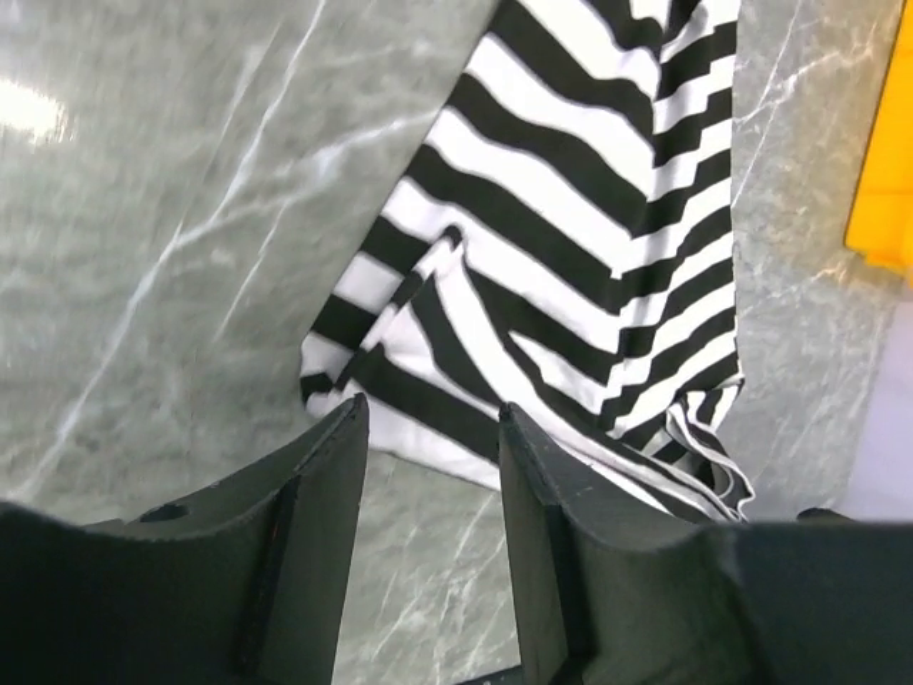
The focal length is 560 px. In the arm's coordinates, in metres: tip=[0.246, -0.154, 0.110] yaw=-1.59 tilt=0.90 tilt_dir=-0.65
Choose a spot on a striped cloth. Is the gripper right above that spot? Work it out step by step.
Striped cloth: pixel (544, 263)
Spot straight below the gripper: (294, 349)
Offset right in the picture ≈ 0.120 m
Offset up in the picture ≈ 0.034 m
Picture right, in the arm's axes = (cos(yaw), sin(yaw)) = (cos(-1.59), sin(-1.59)) = (-0.019, -1.000)
Picture up, in the arm's axes = (-sin(yaw), cos(yaw)) = (1.000, -0.019)
Move = offset right × picture right + offset up × picture up = 0.120 × (-0.019, -1.000) + 0.034 × (1.000, -0.019) = (0.032, -0.121) m
Goal = tip + move = (0.246, -0.154) + (0.032, -0.121) = (0.278, -0.275) m
Distance to move = √(0.032² + (-0.121)²) = 0.125 m
Lined up (within 0.02 m)? 0.125 ≥ 0.02, so no
